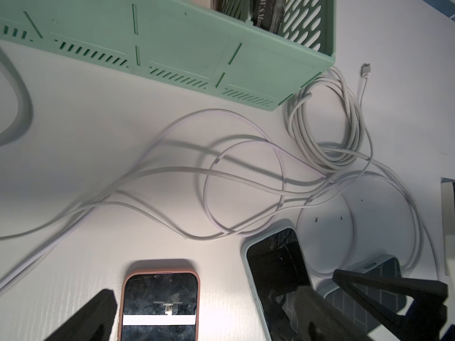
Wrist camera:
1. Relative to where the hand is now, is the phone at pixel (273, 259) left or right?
Right
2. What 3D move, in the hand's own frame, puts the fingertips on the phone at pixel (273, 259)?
Right: 3.0 inches, down: 3.4 inches, forward: 3.7 inches
